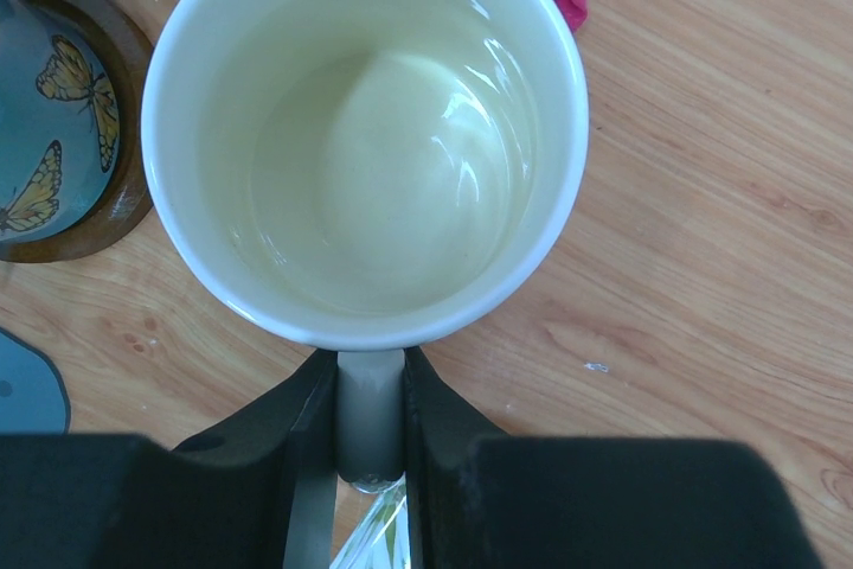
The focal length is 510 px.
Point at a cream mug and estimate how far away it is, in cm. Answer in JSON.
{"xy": [369, 166], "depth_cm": 16.7}
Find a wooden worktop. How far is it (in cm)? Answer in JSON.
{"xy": [724, 238], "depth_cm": 19.2}
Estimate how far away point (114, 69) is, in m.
0.184
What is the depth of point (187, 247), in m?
0.105
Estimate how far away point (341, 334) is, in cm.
10.9
